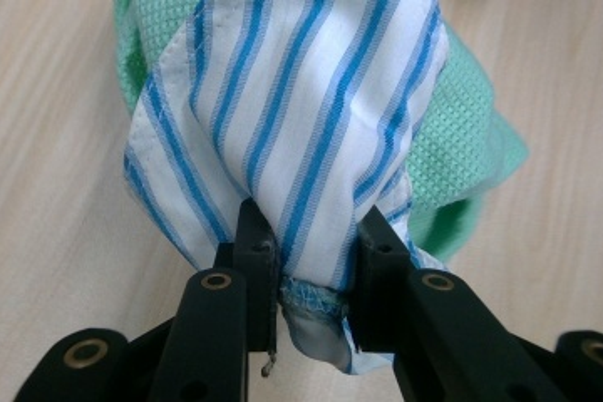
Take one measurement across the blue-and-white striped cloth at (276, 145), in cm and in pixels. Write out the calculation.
Actual span ≈ 7.0 cm
Edges: (128, 145), (409, 145)
Apparent span = 409 - 128 = 281 px
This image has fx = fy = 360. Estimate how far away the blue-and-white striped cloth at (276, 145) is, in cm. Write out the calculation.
Depth = focal length × actual span / apparent span = 360 × 7.0 / 281 = 9.0 cm
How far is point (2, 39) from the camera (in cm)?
15.0
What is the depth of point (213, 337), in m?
0.057
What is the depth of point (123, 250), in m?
0.141
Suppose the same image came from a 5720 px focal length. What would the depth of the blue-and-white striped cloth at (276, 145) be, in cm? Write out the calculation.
Depth = focal length × actual span / apparent span = 5720 × 7.0 / 281 = 142.5 cm
